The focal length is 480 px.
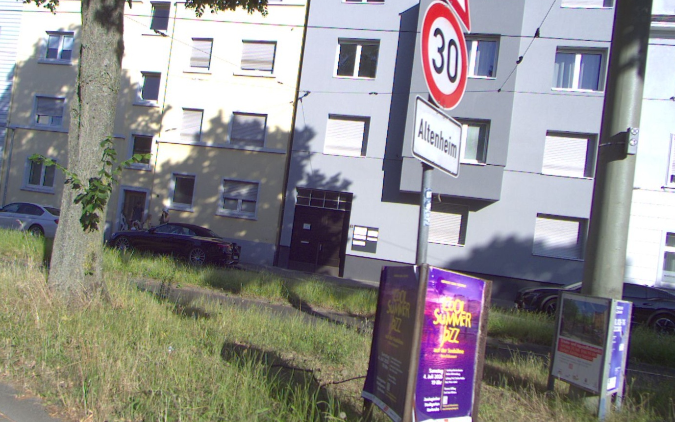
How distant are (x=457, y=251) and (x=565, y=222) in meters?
4.15

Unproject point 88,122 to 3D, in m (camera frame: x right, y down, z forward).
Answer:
(-2.95, -1.01, 5.51)

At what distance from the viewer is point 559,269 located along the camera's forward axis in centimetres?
1901

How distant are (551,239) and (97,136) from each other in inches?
699

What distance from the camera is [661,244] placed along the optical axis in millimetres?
18788

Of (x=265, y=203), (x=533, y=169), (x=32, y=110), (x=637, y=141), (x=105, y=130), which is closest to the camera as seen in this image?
(x=637, y=141)

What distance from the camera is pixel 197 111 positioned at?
852 inches

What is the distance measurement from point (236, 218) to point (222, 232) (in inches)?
33.8

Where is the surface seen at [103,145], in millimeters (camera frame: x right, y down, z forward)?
(-2843, -772, 5656)

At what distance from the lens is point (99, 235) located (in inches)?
222

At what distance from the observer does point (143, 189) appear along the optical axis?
2162cm

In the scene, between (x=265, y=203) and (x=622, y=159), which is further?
(x=265, y=203)

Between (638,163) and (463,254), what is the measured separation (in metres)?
14.7

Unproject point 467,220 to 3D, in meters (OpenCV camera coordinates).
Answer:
(5.10, 0.36, 19.78)

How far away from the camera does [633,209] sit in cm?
514

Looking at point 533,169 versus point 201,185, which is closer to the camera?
point 533,169

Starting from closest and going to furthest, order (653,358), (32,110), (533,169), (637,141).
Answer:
(637,141), (653,358), (533,169), (32,110)

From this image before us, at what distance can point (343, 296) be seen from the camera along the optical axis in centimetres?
1058

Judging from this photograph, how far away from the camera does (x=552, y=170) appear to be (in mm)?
19599

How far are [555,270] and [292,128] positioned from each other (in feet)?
38.4

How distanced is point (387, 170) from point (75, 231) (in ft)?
51.1

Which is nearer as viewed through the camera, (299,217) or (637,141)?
(637,141)

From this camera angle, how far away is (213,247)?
16161 millimetres
